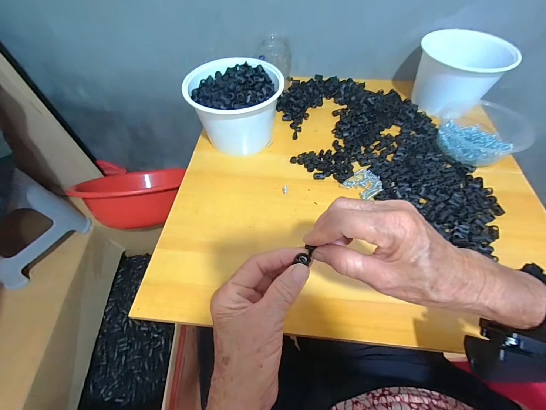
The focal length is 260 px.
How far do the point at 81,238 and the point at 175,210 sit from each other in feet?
2.50

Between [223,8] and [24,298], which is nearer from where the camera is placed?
[223,8]

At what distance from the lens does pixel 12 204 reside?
714mm

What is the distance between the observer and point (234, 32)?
0.66 meters

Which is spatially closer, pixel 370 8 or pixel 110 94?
pixel 370 8

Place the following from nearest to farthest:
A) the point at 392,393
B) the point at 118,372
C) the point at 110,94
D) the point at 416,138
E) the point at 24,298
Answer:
the point at 392,393, the point at 416,138, the point at 118,372, the point at 110,94, the point at 24,298

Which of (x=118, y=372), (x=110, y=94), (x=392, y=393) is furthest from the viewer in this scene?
(x=110, y=94)

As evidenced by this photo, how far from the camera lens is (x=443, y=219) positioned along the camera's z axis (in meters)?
0.40

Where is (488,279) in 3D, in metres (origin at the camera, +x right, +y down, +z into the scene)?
(0.164, 0.056, 0.198)

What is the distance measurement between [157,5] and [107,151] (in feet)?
1.86

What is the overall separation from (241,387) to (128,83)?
2.663 feet

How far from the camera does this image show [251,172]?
473mm

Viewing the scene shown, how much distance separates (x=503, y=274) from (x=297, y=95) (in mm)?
481

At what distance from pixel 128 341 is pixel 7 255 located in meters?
0.47

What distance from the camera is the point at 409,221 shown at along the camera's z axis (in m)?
0.18

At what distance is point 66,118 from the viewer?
82.7 centimetres

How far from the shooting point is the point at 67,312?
2.010ft

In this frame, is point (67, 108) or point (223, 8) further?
point (67, 108)

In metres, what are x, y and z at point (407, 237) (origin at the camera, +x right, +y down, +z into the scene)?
(0.095, 0.023, 0.183)

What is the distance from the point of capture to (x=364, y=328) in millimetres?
323

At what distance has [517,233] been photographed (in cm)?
39.0

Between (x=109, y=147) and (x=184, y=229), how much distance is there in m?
0.76

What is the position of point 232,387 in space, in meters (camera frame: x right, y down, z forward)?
(-0.028, 0.126, 0.180)
